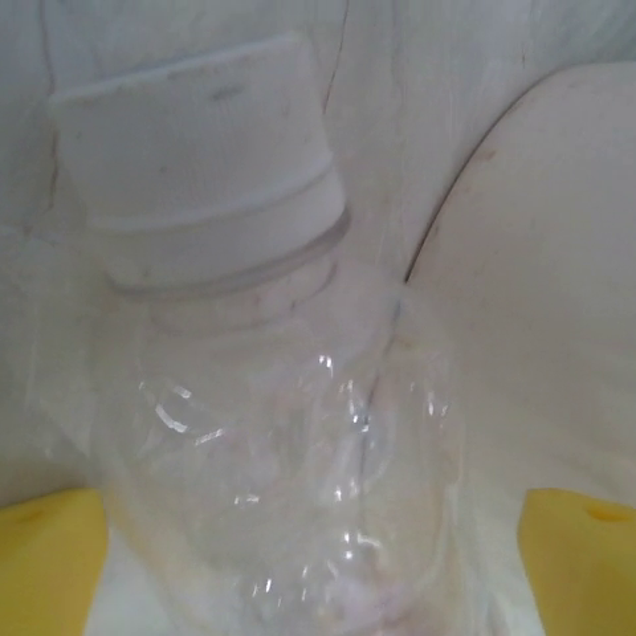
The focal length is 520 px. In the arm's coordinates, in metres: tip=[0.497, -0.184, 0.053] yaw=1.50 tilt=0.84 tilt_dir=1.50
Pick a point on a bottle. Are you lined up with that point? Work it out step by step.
Bottle: pixel (276, 436)
Going straight down, the gripper lands at: (210, 447)
Offset right in the image ≈ 0.017 m
Offset up in the image ≈ -0.006 m (measured parallel to the ground, though from here the point appears above the landing spot)
Image right, in the arm's axes = (cos(yaw), sin(yaw)) = (cos(1.50), sin(1.50)) = (0.071, 0.997)
Image up, in the arm's axes = (-sin(yaw), cos(yaw)) = (-0.997, 0.071)
Move = offset right × image right + offset up × image up = 0.017 × (0.071, 0.997) + (-0.006) × (-0.997, 0.071) = (0.007, 0.017) m
Goal = tip + move = (0.497, -0.184) + (0.007, 0.017) = (0.504, -0.167) m
Distance to move = √(0.007² + 0.017²) = 0.018 m
Lined up (within 0.02 m)? 0.018 < 0.02, so yes
